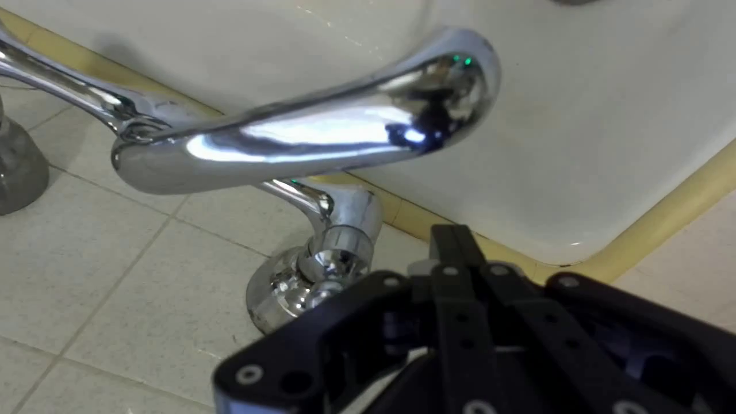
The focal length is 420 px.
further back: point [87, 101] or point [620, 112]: point [620, 112]
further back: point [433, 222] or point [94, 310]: point [433, 222]
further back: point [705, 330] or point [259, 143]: point [259, 143]
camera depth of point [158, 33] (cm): 33.7
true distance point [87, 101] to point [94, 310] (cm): 11.1
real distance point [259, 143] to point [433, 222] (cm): 27.9
